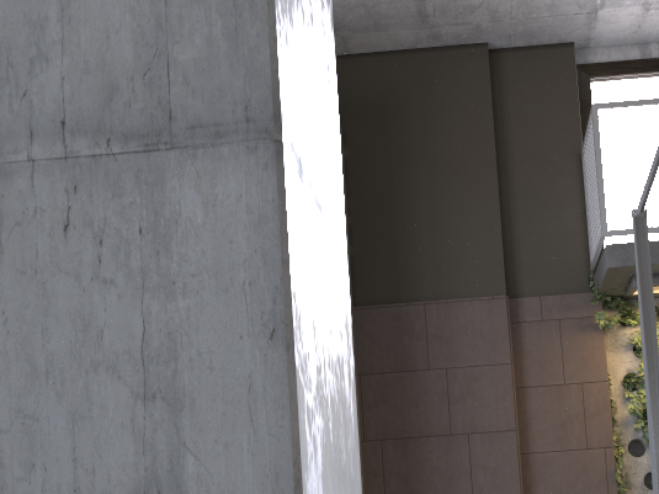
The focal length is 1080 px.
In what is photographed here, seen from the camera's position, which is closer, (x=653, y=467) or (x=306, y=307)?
(x=306, y=307)

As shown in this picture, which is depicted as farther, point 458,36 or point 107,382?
point 458,36

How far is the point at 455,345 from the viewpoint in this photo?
8063mm

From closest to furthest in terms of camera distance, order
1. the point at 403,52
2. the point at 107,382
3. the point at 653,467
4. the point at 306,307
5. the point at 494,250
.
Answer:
the point at 107,382
the point at 306,307
the point at 653,467
the point at 494,250
the point at 403,52

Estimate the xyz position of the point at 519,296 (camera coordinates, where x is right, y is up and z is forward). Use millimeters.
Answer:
(1438, -358, 8235)

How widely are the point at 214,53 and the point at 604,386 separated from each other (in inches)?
284

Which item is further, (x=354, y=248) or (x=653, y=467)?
(x=354, y=248)

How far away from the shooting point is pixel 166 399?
1.06m

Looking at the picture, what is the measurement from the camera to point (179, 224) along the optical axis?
111 centimetres

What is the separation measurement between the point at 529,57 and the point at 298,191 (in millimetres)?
7847

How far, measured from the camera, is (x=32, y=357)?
110cm

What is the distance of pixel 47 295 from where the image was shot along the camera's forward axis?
1111mm

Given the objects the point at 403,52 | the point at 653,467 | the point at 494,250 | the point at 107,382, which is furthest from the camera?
the point at 403,52

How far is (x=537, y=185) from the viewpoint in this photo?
8.46 m

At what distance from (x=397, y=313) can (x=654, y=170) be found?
364cm

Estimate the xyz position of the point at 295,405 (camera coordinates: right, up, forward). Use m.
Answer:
(-0.03, -0.15, 1.05)

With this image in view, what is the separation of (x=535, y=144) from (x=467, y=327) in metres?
1.55

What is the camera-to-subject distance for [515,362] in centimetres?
808

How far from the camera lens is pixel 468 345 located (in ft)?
26.4

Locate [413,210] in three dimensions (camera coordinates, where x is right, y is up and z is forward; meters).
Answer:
(0.64, 0.28, 8.42)

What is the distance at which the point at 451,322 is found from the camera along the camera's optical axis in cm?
812

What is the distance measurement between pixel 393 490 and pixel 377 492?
0.12 metres

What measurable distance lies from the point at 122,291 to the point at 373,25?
24.7 ft
